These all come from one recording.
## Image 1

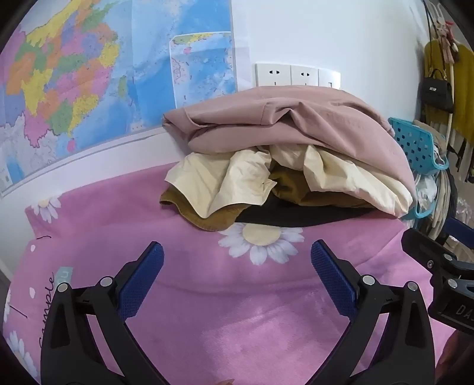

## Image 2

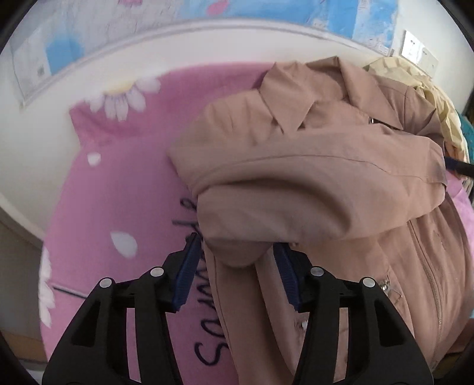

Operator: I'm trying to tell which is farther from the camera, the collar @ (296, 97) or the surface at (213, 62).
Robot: The surface at (213, 62)
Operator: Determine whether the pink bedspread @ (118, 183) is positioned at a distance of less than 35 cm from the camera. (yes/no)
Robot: Yes
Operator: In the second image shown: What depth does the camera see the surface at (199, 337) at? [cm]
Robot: 10.7 cm
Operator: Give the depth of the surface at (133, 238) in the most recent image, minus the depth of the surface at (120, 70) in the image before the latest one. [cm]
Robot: -10.0 cm
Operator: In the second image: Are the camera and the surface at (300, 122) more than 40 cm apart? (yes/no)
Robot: No
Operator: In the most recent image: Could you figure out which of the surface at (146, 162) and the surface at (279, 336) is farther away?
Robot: The surface at (146, 162)
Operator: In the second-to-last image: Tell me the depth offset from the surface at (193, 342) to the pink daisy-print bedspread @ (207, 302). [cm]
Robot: 4.7 cm
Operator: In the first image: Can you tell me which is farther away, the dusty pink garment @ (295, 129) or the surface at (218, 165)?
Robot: The surface at (218, 165)
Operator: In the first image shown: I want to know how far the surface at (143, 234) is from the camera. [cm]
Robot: 29.3 cm
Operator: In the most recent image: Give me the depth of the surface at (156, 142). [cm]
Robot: 22.9 cm
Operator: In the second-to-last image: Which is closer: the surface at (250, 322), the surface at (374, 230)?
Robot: The surface at (250, 322)
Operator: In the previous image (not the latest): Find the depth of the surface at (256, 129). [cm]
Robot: 25.2 cm
